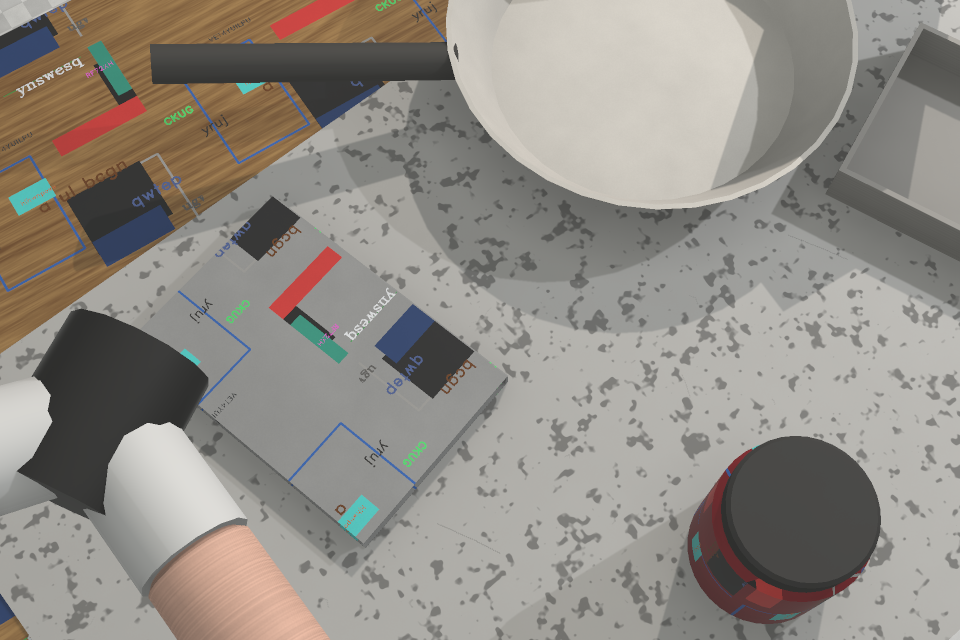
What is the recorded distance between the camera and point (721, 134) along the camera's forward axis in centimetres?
73.1

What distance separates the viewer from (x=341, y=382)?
0.662 meters

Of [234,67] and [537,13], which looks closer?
[234,67]

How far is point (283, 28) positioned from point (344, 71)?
0.095 metres

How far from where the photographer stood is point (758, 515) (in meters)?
0.551

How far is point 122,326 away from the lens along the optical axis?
1.573 feet

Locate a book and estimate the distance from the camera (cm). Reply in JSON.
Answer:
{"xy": [325, 368], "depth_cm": 66.5}

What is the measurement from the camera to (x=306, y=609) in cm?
46.9

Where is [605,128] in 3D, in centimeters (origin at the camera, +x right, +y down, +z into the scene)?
(7.5, -11.5, 73.2)

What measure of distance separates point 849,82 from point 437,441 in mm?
311

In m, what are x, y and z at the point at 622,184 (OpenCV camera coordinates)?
(0.084, -0.080, 0.718)

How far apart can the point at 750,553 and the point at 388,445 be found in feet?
0.665

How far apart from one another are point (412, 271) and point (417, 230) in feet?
0.086

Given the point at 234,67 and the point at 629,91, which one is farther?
the point at 629,91

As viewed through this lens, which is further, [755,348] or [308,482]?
[755,348]

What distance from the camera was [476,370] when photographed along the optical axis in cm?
66.5

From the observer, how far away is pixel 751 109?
2.419 feet

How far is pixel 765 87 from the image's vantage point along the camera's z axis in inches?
29.27
